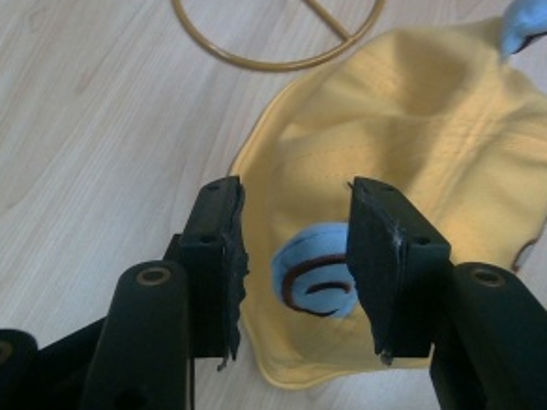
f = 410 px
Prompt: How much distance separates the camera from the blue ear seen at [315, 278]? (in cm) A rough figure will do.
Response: The depth is 14 centimetres.

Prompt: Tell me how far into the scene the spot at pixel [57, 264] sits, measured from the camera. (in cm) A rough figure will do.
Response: Roughly 26 centimetres from the viewpoint.

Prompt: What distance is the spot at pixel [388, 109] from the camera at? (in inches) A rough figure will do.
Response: It's 7 inches away.

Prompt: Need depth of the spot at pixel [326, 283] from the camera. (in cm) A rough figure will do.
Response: 15 centimetres from the camera.

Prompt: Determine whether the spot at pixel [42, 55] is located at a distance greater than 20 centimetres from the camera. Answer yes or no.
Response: yes

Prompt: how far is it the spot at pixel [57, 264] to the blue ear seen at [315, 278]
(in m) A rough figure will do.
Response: My estimate is 0.20 metres.

